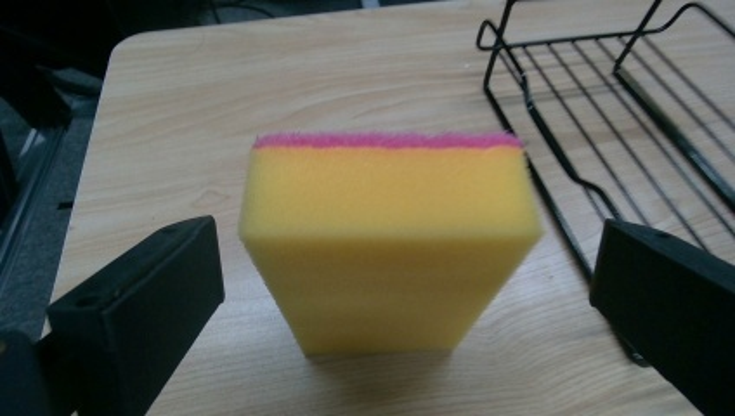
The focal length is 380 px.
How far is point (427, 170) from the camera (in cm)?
9.3
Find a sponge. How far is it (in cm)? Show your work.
Position in the image: (390, 227)
Edge pixels: (245, 244), (533, 244)
Size in pixels = 533 - 245 = 288 px
Real size ≈ 6.7 cm
Distance from the camera = focal length × real size / size in pixels = 380 × 6.7 / 288 = 8.8 cm
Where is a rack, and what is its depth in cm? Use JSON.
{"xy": [642, 113], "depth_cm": 26.3}
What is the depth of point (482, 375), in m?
0.17
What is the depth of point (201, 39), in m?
0.30
